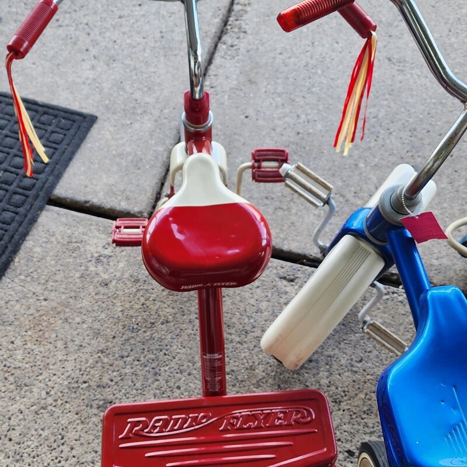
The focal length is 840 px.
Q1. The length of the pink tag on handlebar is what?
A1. 0.07 meters.

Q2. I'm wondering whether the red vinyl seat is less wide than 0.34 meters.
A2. Yes.

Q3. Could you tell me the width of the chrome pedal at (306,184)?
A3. 0.05 meters.

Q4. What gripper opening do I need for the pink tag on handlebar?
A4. 0.05 meters.

